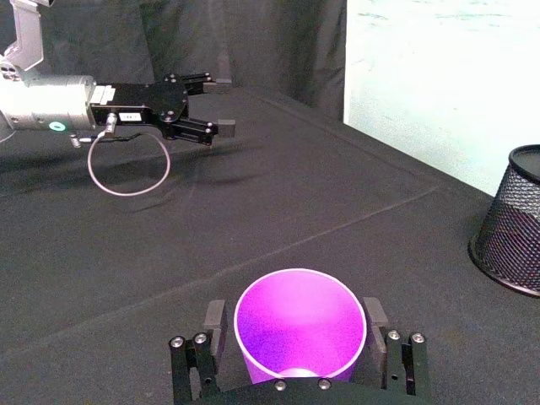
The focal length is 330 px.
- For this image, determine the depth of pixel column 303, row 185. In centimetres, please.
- about 42.8 cm
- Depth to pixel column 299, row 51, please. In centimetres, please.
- about 85.9 cm
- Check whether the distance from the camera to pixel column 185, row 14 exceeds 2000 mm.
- no
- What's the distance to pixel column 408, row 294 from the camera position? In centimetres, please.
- about 27.3 cm
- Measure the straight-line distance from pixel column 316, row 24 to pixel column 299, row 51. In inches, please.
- about 3.1 in
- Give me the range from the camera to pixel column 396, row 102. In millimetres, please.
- about 842 mm
